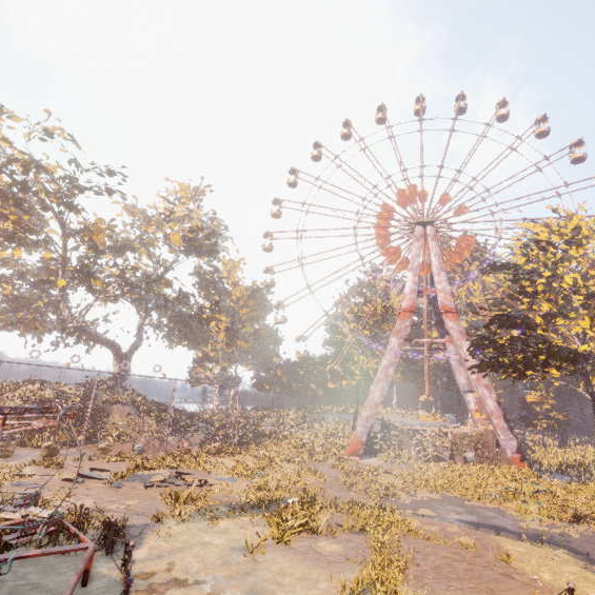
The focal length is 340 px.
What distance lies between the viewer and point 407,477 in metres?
26.6

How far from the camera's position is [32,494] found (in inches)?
359

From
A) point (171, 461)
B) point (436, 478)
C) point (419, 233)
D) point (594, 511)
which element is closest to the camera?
point (594, 511)

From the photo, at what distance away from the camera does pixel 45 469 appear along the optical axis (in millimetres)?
20187

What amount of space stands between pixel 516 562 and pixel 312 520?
7.02 meters

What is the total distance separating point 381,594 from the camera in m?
8.25

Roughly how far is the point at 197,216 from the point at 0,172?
2424cm

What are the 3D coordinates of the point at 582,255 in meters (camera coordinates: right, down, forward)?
(21.90, -3.20, 25.19)

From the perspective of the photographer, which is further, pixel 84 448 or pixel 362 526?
pixel 84 448

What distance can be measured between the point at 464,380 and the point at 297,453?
848 inches

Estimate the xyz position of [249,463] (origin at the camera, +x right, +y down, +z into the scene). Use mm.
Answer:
(-3591, 12535, 25228)

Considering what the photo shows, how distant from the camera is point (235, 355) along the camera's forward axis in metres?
71.7

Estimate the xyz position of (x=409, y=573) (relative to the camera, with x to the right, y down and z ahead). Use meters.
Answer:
(3.35, 8.26, 9.83)

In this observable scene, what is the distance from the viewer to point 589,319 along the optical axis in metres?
18.9

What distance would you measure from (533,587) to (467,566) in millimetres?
1781

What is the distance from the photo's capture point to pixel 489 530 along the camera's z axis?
51.5ft

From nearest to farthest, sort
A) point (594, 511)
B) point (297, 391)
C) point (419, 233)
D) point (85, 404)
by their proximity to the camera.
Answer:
point (594, 511) → point (85, 404) → point (419, 233) → point (297, 391)

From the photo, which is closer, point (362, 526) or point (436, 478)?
point (362, 526)

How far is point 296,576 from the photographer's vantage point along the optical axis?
9.31 m

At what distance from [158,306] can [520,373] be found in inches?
1626

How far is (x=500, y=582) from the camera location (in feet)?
31.3

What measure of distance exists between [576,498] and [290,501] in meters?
17.4

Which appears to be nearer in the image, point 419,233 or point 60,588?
point 60,588
